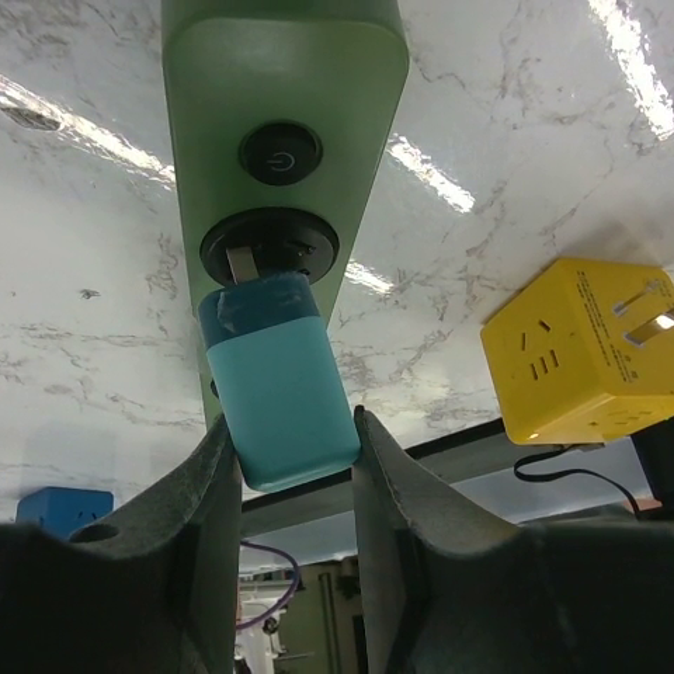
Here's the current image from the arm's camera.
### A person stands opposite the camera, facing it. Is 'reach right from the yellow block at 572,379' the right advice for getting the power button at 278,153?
Yes

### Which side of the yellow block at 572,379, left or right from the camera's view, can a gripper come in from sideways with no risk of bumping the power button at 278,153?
Right

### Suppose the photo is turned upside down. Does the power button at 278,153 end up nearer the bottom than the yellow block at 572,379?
Yes

